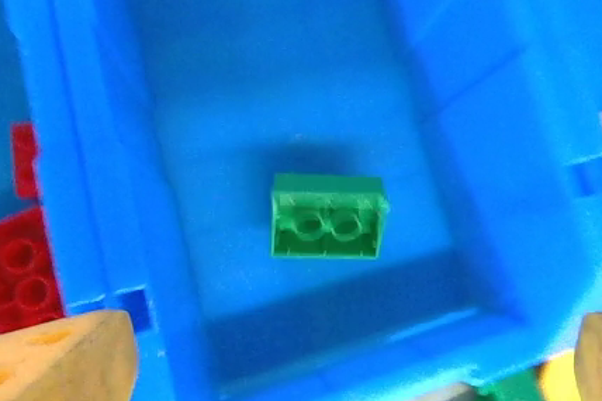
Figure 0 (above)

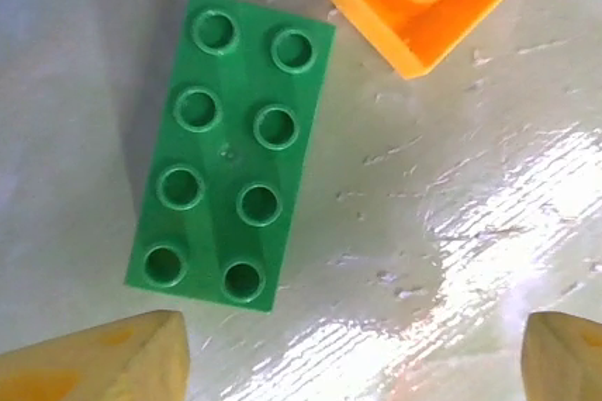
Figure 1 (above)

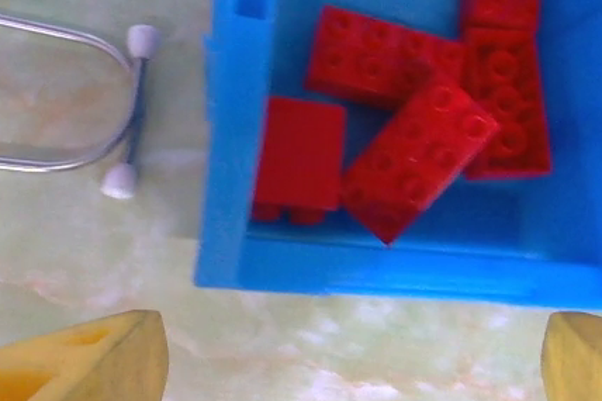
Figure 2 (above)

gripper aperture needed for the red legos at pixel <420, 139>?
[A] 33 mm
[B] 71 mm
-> A
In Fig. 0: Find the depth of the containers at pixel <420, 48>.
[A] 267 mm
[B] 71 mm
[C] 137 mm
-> A
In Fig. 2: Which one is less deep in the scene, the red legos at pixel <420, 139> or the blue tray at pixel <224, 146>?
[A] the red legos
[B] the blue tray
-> B
